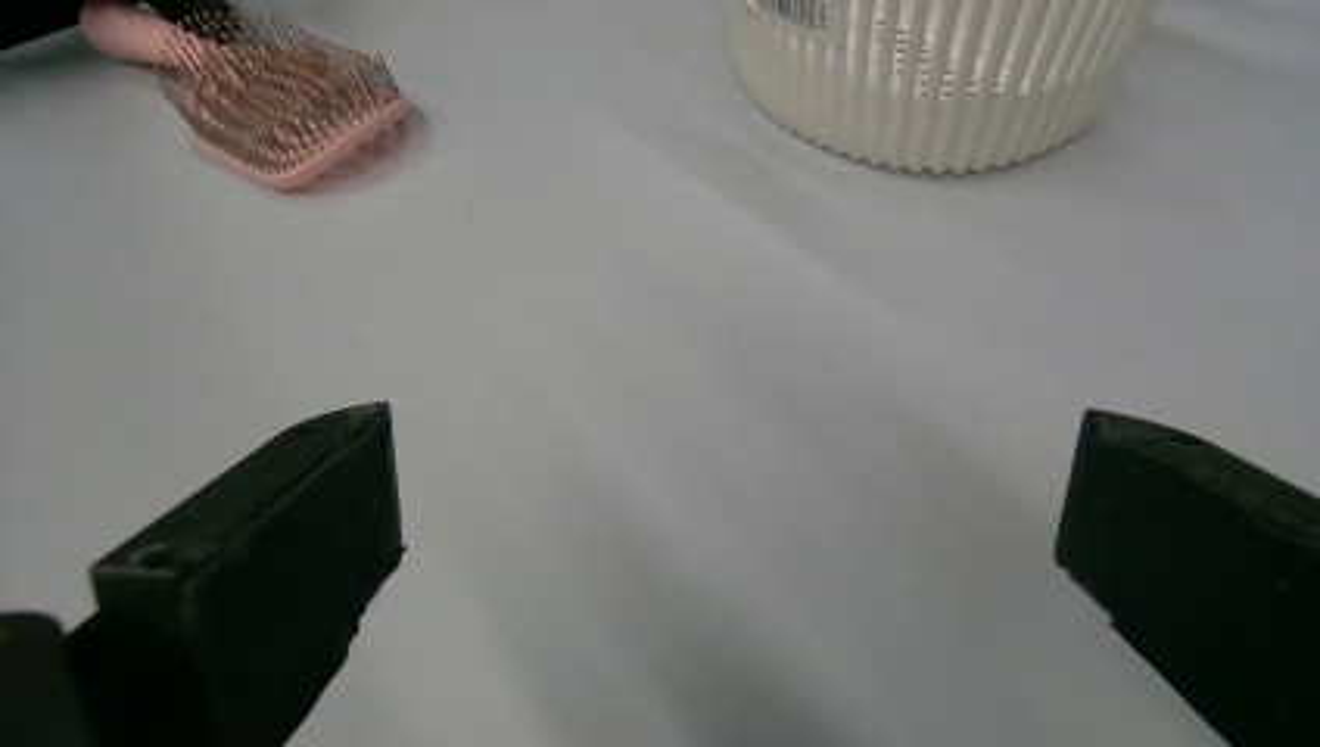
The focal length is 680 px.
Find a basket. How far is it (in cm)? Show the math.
Location: (938, 85)
Edge pixels: (745, 87), (1112, 87)
Size in the image = 1112 - 745 = 367 px
Actual size ≈ 12.7 cm
Depth = focal length * actual size / size in the image = 680 * 12.7 / 367 = 23.5 cm
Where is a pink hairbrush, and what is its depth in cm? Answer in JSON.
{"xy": [281, 98], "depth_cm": 30.0}
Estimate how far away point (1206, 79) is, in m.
0.26
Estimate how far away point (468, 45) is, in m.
0.34
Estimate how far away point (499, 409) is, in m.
0.20
